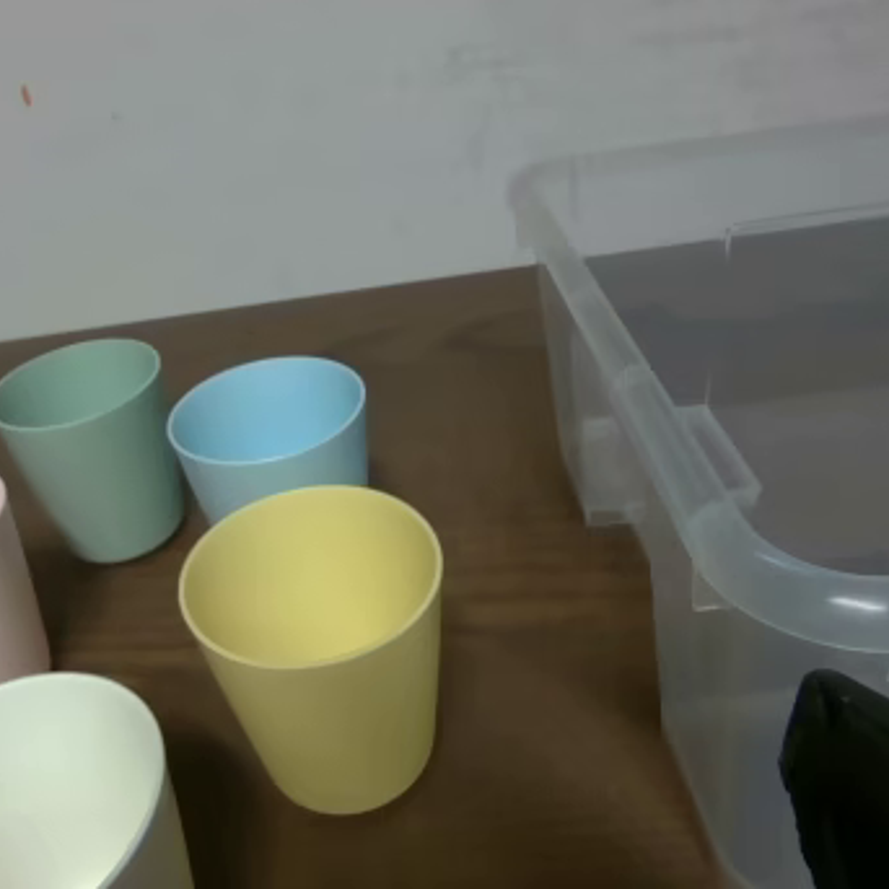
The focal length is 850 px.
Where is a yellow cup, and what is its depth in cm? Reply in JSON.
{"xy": [312, 576], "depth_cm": 28.5}
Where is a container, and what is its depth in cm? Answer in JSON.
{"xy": [869, 301], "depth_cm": 39.4}
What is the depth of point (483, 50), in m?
0.52
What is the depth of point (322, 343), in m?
0.55
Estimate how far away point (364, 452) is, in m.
0.33
